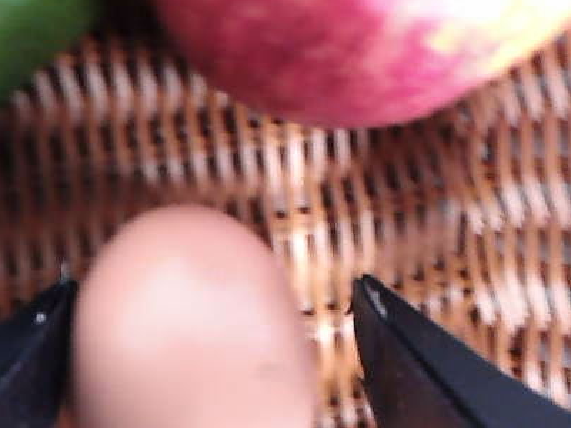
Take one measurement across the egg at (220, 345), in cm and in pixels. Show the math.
Real size ≈ 4.1 cm
Edge pixels: (73, 345), (311, 345)
Size in the image = 311 - 73 = 238 px
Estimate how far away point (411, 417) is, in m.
0.096
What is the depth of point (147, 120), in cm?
13.9
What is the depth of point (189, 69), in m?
0.139
